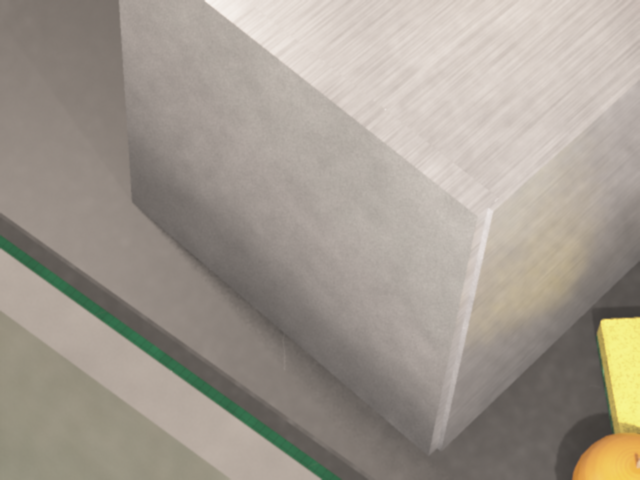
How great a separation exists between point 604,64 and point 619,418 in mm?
279

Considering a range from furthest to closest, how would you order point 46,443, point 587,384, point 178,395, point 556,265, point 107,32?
point 107,32
point 587,384
point 556,265
point 46,443
point 178,395

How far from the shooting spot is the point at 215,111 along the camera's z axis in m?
1.19

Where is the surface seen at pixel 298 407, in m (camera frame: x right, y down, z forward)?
(-0.014, 0.111, 1.292)

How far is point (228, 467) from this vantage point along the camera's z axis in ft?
2.27

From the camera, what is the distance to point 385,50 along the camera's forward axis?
1.10 m

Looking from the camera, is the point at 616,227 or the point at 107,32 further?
the point at 107,32

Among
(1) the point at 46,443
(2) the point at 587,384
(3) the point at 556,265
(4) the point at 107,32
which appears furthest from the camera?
(4) the point at 107,32

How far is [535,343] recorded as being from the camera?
129.0 centimetres

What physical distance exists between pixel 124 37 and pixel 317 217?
0.556 feet

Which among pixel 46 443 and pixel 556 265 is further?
pixel 556 265

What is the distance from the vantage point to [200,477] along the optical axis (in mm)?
707

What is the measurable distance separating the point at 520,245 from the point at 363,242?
9.6 centimetres

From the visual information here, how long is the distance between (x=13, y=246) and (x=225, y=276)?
94.0 cm

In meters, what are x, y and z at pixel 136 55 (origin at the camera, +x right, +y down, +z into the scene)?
(-0.115, -0.115, 1.219)

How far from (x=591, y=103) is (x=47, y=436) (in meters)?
0.42

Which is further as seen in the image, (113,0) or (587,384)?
(113,0)

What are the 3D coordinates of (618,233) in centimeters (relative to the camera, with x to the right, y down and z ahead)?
(19.5, -0.4, 127.4)

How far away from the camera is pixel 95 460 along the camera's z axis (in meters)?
0.77

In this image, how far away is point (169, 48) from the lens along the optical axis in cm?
117.9

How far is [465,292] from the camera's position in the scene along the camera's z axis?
3.634ft

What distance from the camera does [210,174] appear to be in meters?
1.25

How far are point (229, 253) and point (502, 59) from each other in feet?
0.94
